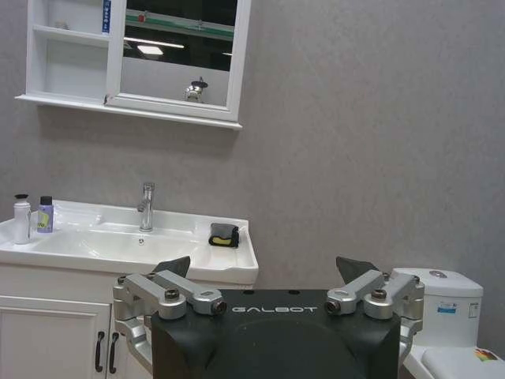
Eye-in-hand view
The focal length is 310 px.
(1) how wide would u say the towel seen at (223, 234) is
Round it. Use a full sentence.
Solution: The span of the towel seen at (223, 234) from edge to edge is 4 inches.
(2) Not the pixel distance, the real one: how far is the towel seen at (223, 234) from the white bottle seen at (23, 218)? Round it. Use a full sentence.
Solution: The distance from the towel seen at (223, 234) to the white bottle seen at (23, 218) is 25 inches.
(3) Depth of the white bottle seen at (23, 218) from the viewer? Round it. Use a full sentence.
Solution: Seen from the camera, the white bottle seen at (23, 218) lies at a depth of 35 inches.
(4) Distance of the small purple bottle seen at (46, 215) from the lens? Round it. Use a full sentence.
Solution: The z-distance from the camera to the small purple bottle seen at (46, 215) is 40 inches.
